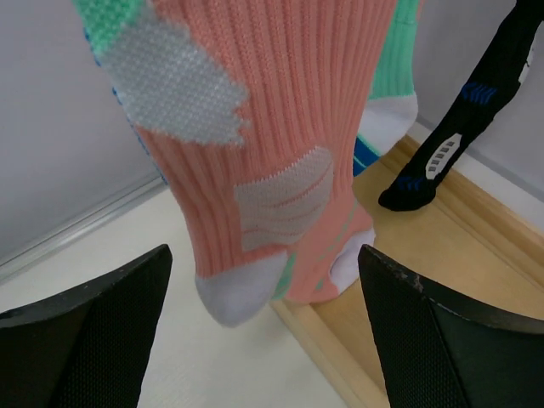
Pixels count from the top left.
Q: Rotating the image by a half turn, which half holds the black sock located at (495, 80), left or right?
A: left
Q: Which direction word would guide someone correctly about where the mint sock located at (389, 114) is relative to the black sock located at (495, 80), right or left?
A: left
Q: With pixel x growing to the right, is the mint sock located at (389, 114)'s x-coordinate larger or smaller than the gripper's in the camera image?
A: larger
